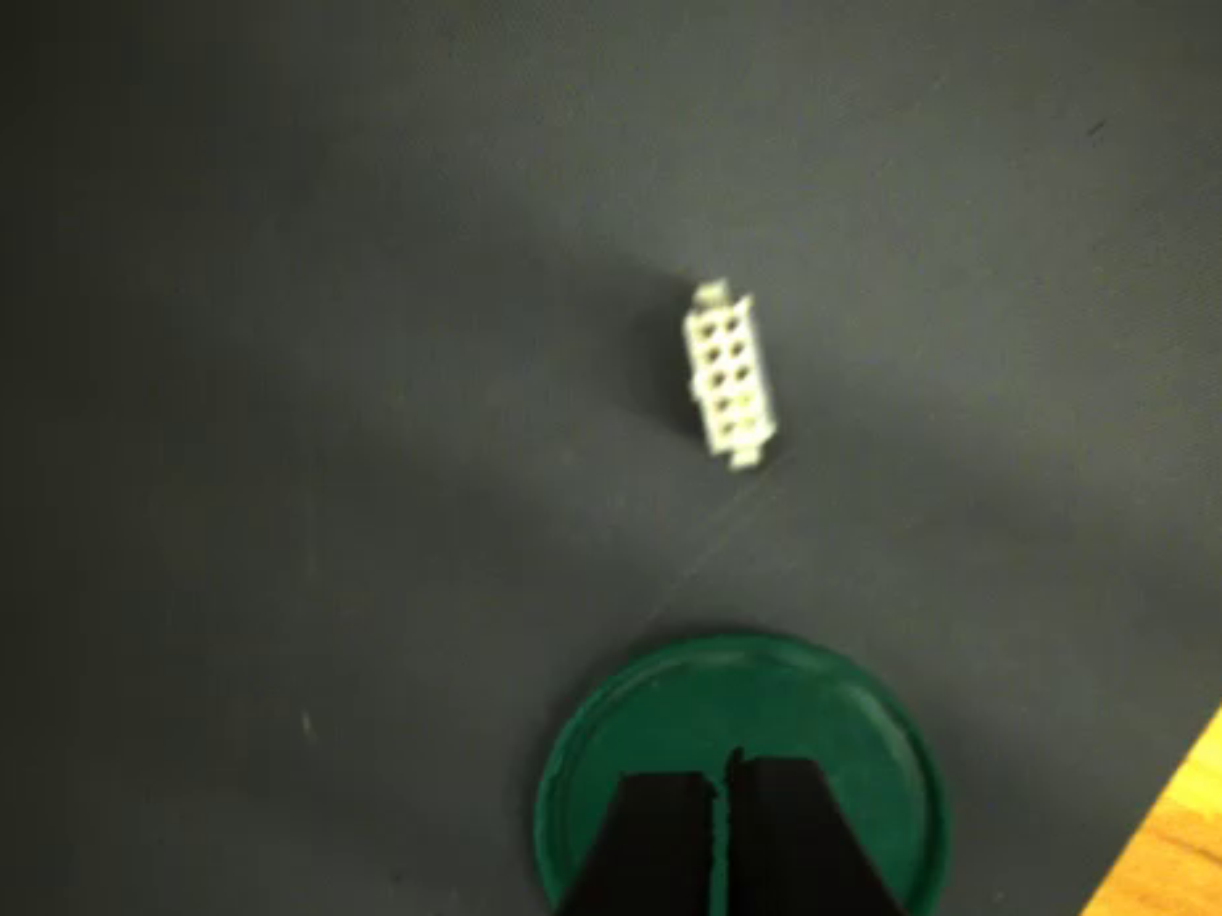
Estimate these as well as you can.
- How wide is the white terminal @ x=727, y=370, for grasping purposes in centimetres? Roughly is fine.
- About 1 cm.
- Please tell me the depth of the white terminal @ x=727, y=370 as seen from the camera. In centimetres, please. Roughly is fine.
- About 26 cm.
- Quick question, how long is the white terminal @ x=727, y=370 in centimetres? Roughly is fine.
- About 3 cm.
